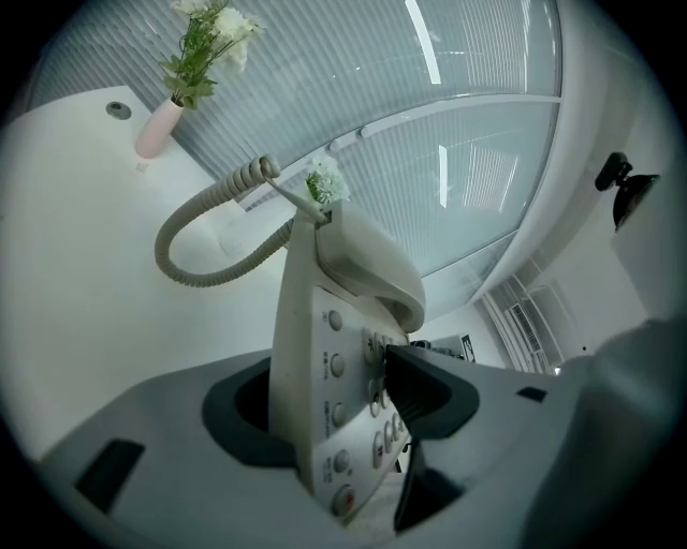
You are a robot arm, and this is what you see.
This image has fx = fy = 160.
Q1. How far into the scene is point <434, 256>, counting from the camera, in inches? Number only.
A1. 41

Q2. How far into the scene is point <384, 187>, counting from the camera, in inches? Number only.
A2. 22

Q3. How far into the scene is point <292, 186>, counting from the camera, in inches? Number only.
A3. 18

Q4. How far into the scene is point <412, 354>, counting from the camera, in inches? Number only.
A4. 3

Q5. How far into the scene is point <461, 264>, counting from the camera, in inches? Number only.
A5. 49

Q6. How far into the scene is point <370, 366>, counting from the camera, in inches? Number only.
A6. 3

